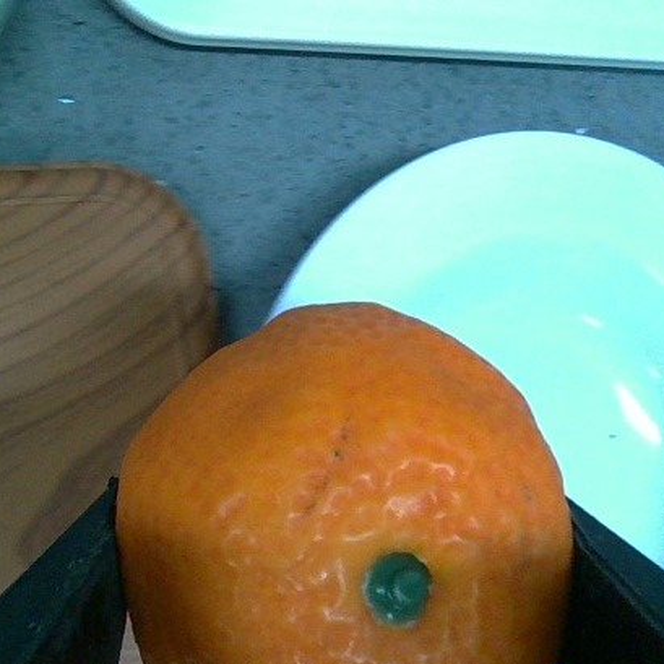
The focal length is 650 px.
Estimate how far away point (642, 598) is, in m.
0.08
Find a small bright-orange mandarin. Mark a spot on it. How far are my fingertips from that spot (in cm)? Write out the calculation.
Where the fingertips would meet: pixel (336, 517), depth ≈ 10.2 cm
Small bright-orange mandarin: pixel (344, 521), depth ≈ 7.4 cm
Forward = object depth − fingertip depth = 7.4 − 10.2 = -2.8 cm
Right of the fingertips ≈ -0.2 cm
Down from the fingertips ≈ -0.4 cm
Distance = √(forward² + right² + down²) = √((-2.8)² + (-0.2)² + (-0.4)²) = 2.8 cm
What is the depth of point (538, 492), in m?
0.08
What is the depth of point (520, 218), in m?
0.20
